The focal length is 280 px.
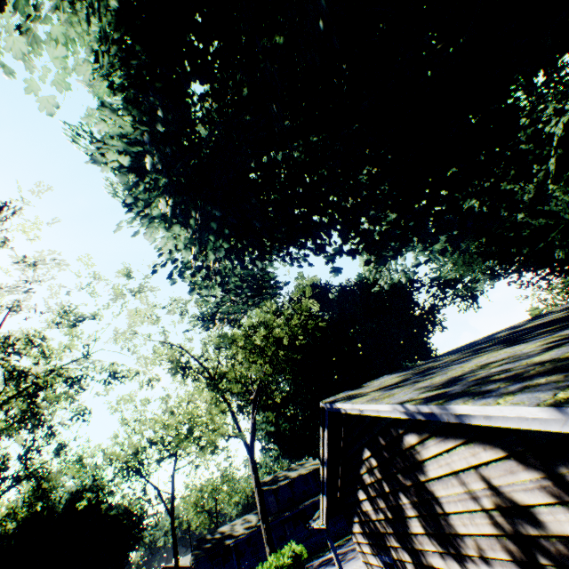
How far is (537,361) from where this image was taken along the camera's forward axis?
3199 millimetres

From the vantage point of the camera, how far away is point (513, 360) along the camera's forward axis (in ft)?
12.1

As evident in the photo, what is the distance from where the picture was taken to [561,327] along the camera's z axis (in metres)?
4.92

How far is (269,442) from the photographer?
36719mm

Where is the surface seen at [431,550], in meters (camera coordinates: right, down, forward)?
(2.52, 4.55, 4.86)

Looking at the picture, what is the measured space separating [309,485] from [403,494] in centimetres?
4614

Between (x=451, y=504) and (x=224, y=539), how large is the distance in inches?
1905

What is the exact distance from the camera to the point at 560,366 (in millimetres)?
2684

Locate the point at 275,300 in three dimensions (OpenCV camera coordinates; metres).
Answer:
(-0.94, 1.56, 28.50)

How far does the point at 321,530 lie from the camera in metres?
39.8

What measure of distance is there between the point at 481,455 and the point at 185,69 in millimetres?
8118

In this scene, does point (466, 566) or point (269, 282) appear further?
point (269, 282)

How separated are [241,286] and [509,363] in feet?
31.2

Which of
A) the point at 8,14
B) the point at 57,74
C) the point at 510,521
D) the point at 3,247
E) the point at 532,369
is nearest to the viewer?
the point at 532,369

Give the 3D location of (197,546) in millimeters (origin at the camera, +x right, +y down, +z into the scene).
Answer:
(-12111, 36582, 39750)

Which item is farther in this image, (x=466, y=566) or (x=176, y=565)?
(x=176, y=565)

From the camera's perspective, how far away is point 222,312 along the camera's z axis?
9.98 metres

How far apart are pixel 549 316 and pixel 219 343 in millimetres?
21197

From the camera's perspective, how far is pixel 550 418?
79.3 inches

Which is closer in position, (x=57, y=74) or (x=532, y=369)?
(x=532, y=369)

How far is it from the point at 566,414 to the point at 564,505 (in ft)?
5.17

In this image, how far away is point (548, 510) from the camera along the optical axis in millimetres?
2738

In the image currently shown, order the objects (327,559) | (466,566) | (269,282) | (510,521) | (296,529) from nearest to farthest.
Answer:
(510,521), (466,566), (269,282), (327,559), (296,529)
